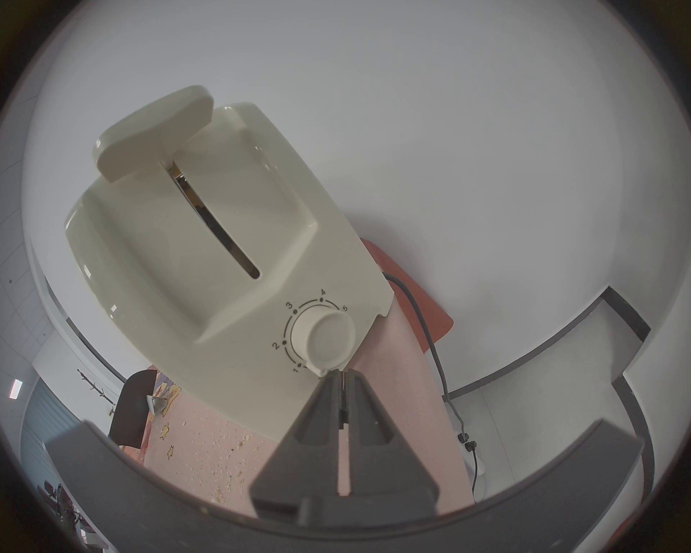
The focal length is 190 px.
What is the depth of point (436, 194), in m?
0.244
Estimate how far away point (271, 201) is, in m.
0.083
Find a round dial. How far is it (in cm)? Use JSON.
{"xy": [322, 335], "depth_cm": 8.0}
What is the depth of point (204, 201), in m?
0.065
